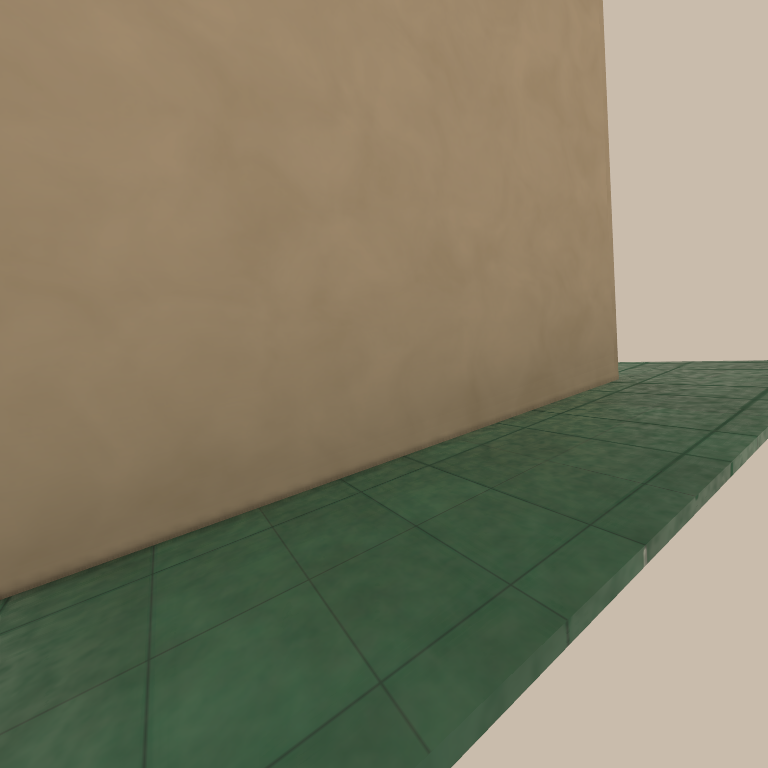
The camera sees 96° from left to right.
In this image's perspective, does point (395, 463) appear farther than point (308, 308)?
Yes

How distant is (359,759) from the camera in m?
0.454

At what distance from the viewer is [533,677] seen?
0.570 meters

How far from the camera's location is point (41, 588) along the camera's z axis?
92.4 centimetres

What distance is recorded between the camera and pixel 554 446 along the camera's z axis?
145.5 cm

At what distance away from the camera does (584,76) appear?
7.369 ft

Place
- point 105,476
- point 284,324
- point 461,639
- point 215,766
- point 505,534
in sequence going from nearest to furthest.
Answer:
point 215,766
point 461,639
point 505,534
point 105,476
point 284,324

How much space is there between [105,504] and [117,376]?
373 mm

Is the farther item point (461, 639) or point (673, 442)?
point (673, 442)

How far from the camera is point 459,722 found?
48.1 centimetres

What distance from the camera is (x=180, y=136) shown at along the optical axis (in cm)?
106.9

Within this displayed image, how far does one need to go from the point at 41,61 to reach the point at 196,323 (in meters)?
0.734

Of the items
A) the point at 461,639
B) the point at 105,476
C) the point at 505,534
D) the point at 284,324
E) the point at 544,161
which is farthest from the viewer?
the point at 544,161

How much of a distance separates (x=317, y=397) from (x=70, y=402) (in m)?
0.720

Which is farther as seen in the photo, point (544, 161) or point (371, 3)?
point (544, 161)

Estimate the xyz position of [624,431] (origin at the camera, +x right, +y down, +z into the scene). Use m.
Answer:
(1.057, 0.209, 1.524)

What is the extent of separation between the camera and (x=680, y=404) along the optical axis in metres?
1.810

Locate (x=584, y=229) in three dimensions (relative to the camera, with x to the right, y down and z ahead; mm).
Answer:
(1340, -1032, 2318)

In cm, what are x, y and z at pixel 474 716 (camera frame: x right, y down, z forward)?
(12.9, 47.4, 49.5)

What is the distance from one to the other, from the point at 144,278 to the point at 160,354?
22.8cm

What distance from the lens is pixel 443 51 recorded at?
1.612 meters

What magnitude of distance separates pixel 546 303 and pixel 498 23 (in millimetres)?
1471

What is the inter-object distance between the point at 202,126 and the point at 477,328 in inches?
54.34
